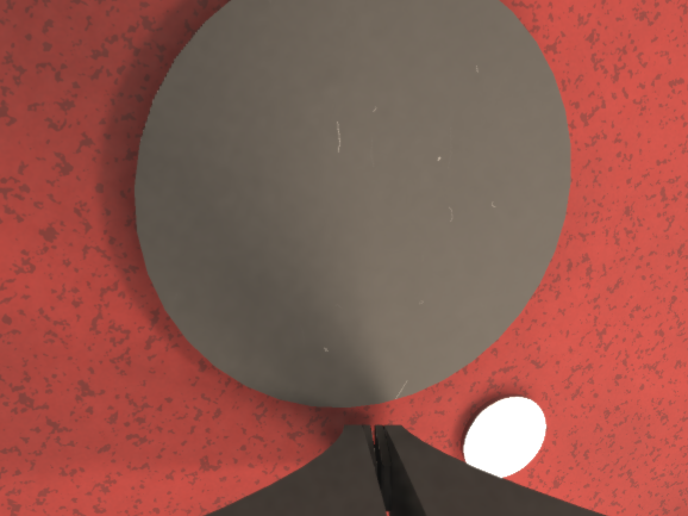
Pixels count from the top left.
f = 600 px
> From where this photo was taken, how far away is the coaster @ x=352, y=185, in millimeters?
116 millimeters.
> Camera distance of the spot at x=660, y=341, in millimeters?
158 millimeters.
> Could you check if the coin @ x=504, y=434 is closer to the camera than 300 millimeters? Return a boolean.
True
